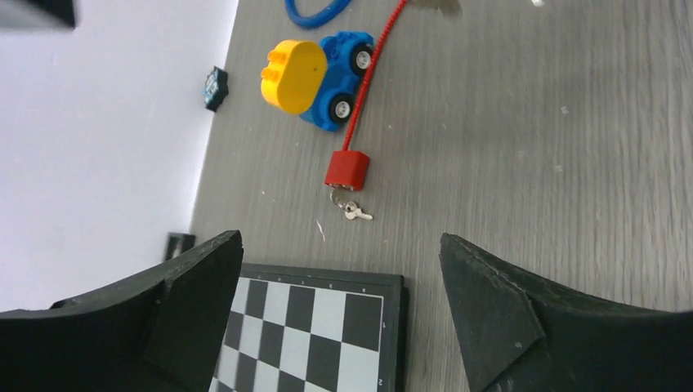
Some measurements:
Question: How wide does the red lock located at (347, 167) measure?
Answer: 3.3cm

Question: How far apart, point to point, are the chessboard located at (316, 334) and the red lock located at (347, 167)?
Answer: 13.7cm

